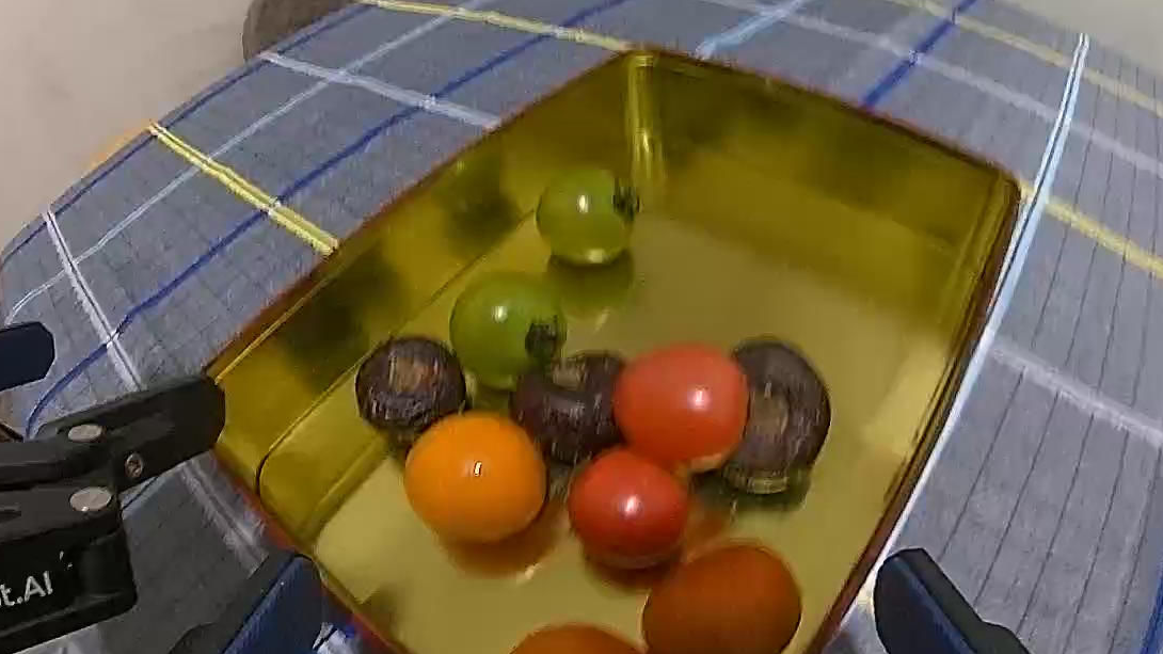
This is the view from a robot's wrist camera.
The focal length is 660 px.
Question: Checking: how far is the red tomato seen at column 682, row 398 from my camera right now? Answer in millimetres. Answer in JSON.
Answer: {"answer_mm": 153}

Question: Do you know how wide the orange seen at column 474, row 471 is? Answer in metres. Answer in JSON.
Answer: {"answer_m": 0.038}

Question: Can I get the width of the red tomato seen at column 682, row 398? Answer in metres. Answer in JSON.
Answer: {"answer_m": 0.033}

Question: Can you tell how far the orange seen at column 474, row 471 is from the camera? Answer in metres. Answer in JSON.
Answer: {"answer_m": 0.165}

